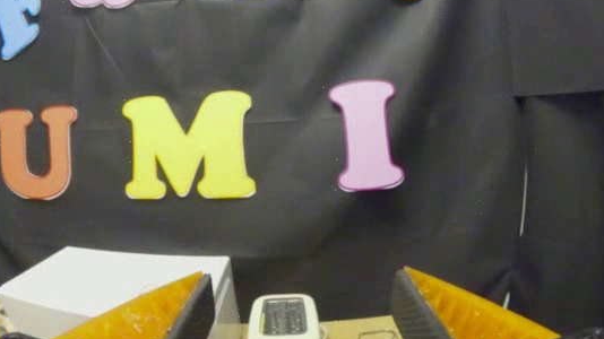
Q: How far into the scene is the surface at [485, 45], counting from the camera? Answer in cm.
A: Somewhere near 89.6 centimeters.
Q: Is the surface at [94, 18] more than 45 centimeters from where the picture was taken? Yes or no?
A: Yes.
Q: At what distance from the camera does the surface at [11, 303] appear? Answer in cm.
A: Around 45.3 centimeters.
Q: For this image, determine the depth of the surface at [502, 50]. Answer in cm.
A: 89.8 centimeters.
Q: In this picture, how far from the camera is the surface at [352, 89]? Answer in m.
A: Somewhere near 0.908 meters.
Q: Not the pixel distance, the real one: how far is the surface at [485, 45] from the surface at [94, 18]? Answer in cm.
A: My estimate is 114.9 centimeters.
